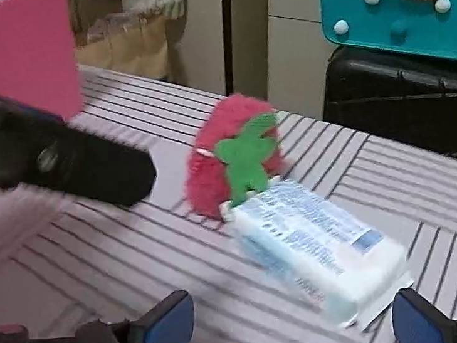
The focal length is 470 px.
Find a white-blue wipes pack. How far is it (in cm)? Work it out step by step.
Pixel: (318, 249)
Edges: (288, 286), (346, 211)
Size in the image = sqrt((346 - 288)^2 + (286 - 211)^2) = 95 px
Actual size: about 4.4 cm
Distance = focal length * actual size / size in the image = 470 * 4.4 / 95 = 21.8 cm
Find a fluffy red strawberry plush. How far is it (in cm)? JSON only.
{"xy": [231, 162], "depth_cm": 22.9}
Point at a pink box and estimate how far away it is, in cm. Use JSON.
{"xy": [5, 42], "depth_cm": 24.7}
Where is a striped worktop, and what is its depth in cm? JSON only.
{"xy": [456, 199], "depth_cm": 26.8}
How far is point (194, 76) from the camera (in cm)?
132.4
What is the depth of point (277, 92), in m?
1.112
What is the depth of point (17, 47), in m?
0.257
